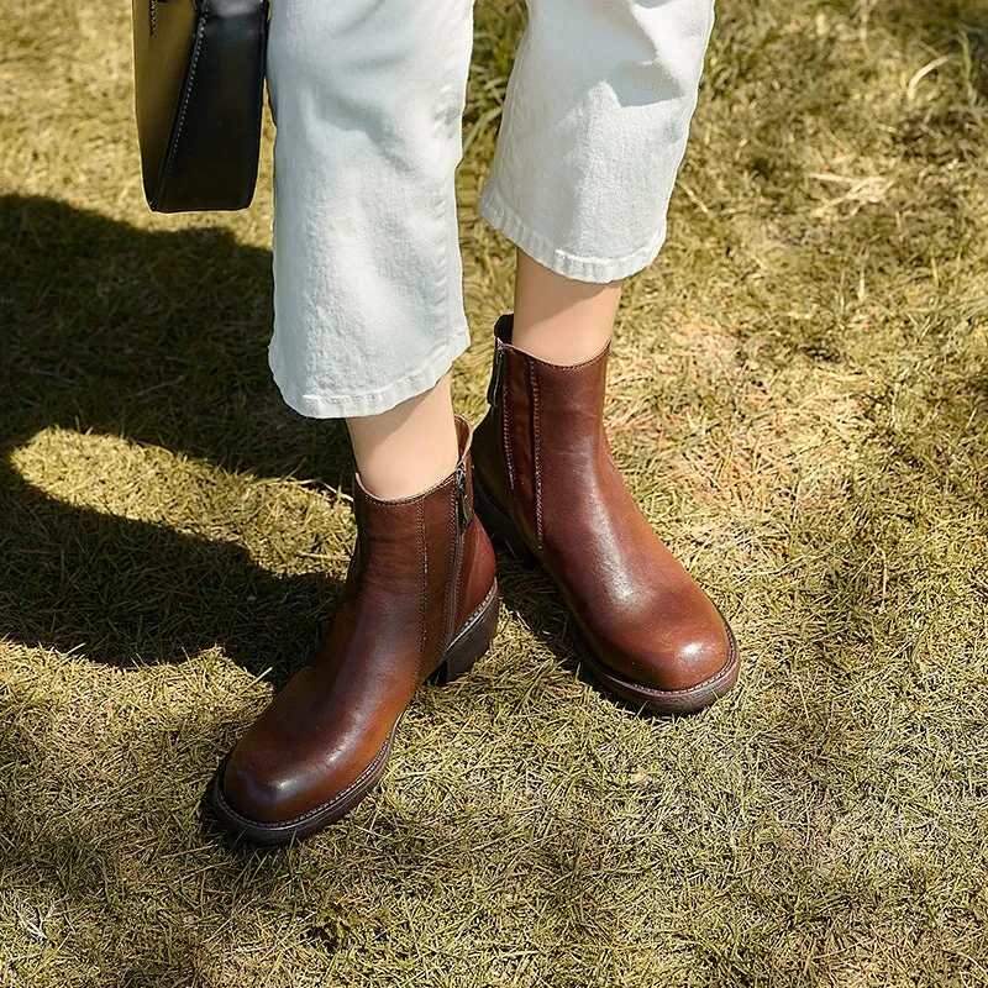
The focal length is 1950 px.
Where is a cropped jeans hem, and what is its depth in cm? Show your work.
Position in the image: (367, 398)
Endpoints: (285, 400), (466, 348)
Span in pixels = √((466 - 285)² + (400 - 348)²) = 188 px
Physical span ≈ 12.0 cm
Distance from the camera = focal length · physical span / span in pixels = 1950 · 12.0 / 188 = 124.5 cm
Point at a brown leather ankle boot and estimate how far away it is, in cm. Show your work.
Position in the image: (368, 661)
Endpoints: (257, 839), (468, 424)
Span in pixels = √((468 - 257)² + (839 - 424)²) = 466 px
Physical span ≈ 33.1 cm
Distance from the camera = focal length · physical span / span in pixels = 1950 · 33.1 / 466 = 138.5 cm
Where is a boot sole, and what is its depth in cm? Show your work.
Position in the image: (378, 765)
Endpoints: (252, 841), (499, 602)
Span in pixels = √((499 - 252)² + (841 - 602)²) = 344 px
Physical span ≈ 24.7 cm
Distance from the camera = focal length · physical span / span in pixels = 1950 · 24.7 / 344 = 140.0 cm
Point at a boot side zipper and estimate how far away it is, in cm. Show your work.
Position in the image: (458, 545)
Endpoints: (448, 646), (463, 463)
Span in pixels = √((463 - 448)² + (646 - 463)²) = 184 px
Physical span ≈ 13.0 cm
Distance from the camera = focal length · physical span / span in pixels = 1950 · 13.0 / 184 = 137.8 cm
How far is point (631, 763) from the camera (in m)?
1.434
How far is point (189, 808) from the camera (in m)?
1.405
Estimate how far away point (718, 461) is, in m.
1.665
